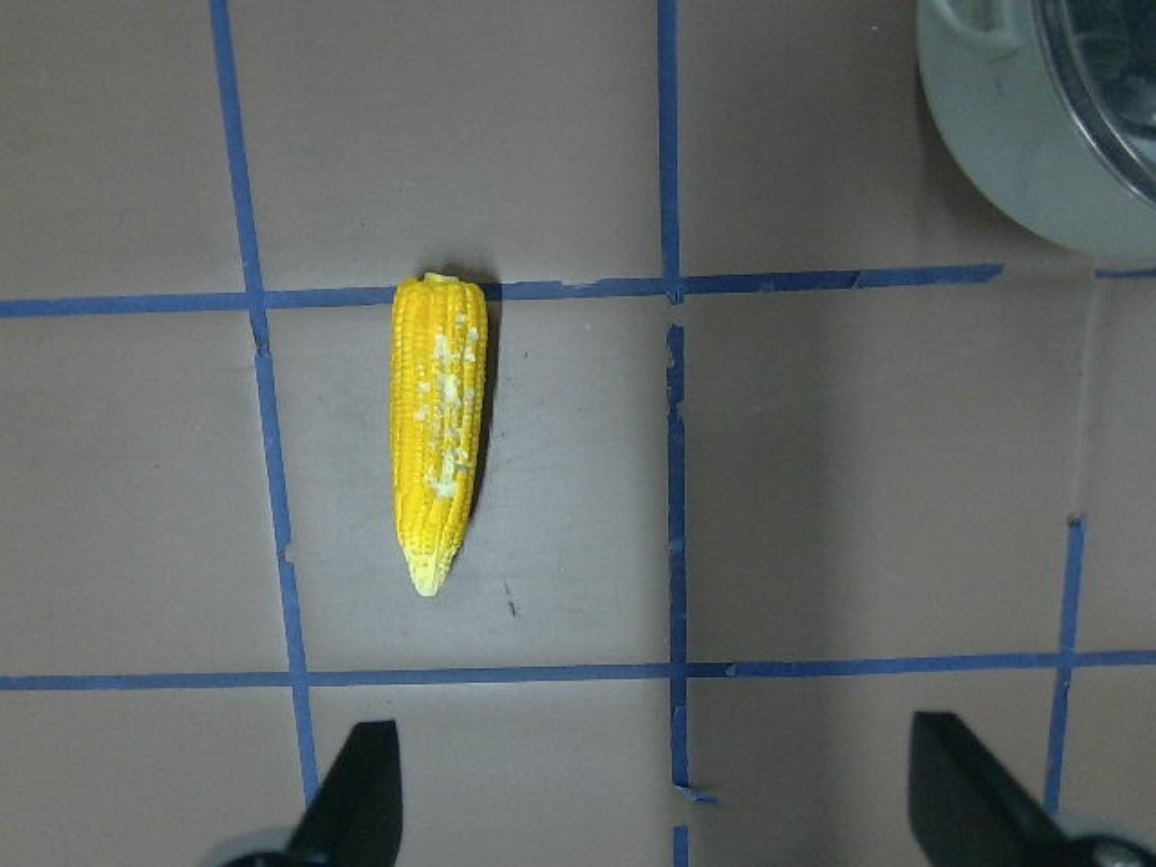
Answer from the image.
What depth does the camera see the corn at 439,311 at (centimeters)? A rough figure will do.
around 43 cm
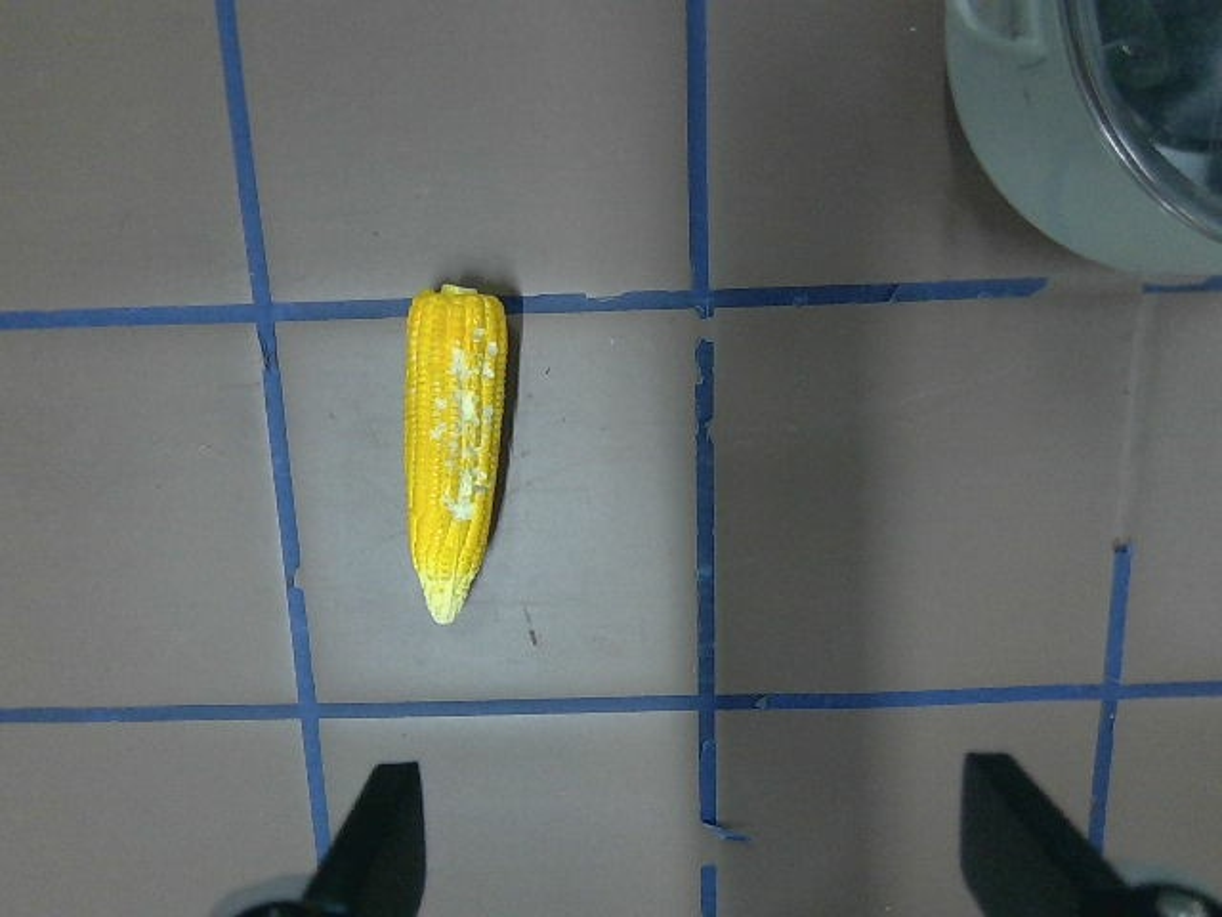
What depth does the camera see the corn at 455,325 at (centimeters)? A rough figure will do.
around 44 cm
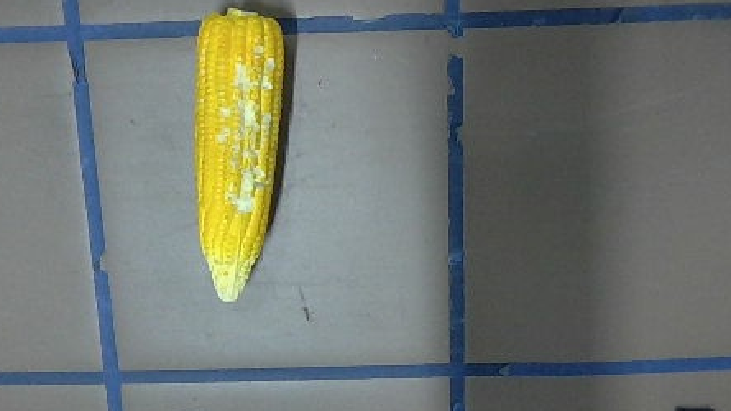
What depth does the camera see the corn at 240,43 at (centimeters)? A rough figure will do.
around 43 cm
